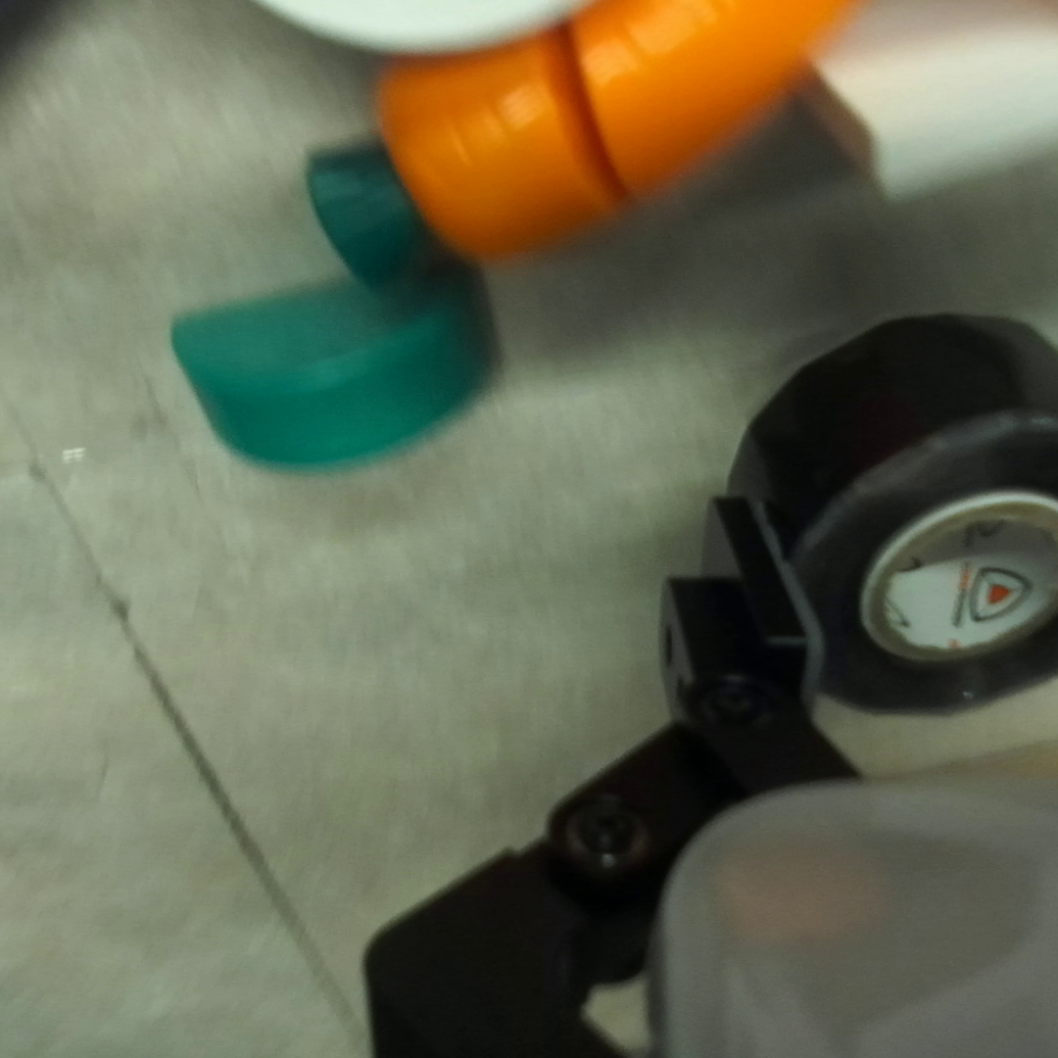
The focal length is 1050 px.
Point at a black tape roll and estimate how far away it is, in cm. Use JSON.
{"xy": [863, 422], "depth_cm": 13.6}
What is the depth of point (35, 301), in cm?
17.2
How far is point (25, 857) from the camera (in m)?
0.281
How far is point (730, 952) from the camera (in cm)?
7.1
